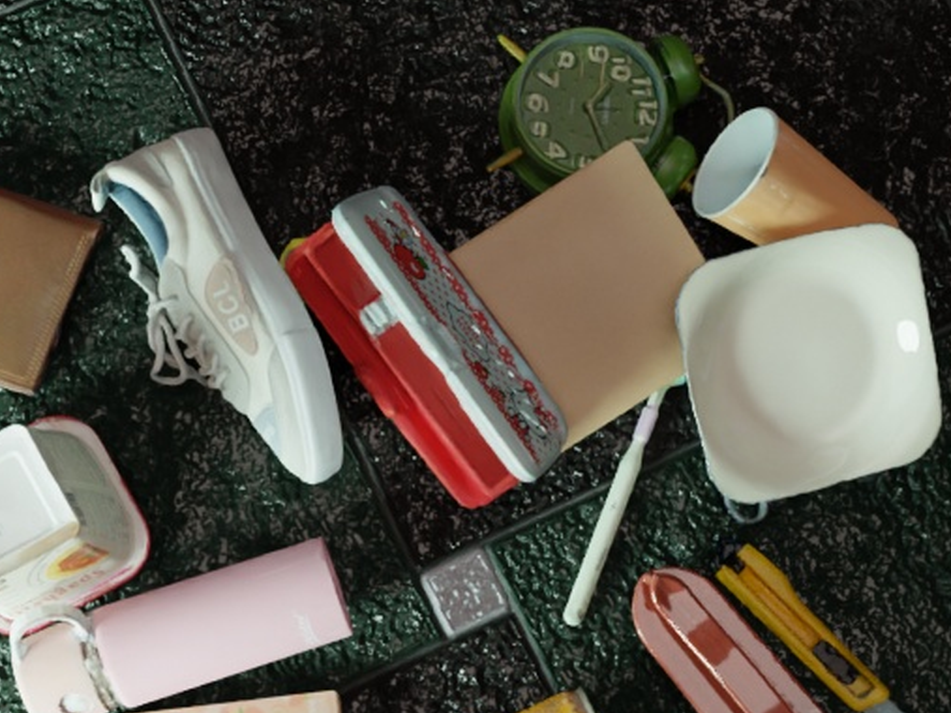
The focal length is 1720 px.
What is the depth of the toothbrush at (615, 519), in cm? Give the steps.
Edges: (659, 390), (570, 625)
Real size across the view ≈ 16.4 cm
Apparent size = √((659 − 570)² + (625 − 390)²) = 251 px
Distance = focal length × real size ÷ apparent size = 1720 × 16.4 ÷ 251 = 112.4 cm
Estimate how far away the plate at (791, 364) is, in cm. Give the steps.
Edges: (688, 394), (933, 337)
Real size across the view ≈ 16.1 cm
Apparent size = √((933 − 688)² + (394 − 337)²) = 252 px
Distance = focal length × real size ÷ apparent size = 1720 × 16.1 ÷ 252 = 109.9 cm
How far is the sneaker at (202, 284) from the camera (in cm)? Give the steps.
Edges: (159, 140), (318, 483)
Real size across the view ≈ 23.6 cm
Apparent size = √((318 − 159)² + (483 − 140)²) = 378 px
Distance = focal length × real size ÷ apparent size = 1720 × 23.6 ÷ 378 = 107.4 cm
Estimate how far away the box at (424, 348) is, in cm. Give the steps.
Edges: (335, 207), (537, 479)
Real size across the view ≈ 20.7 cm
Apparent size = √((537 − 335)² + (479 − 207)²) = 339 px
Distance = focal length × real size ÷ apparent size = 1720 × 20.7 ÷ 339 = 105.0 cm
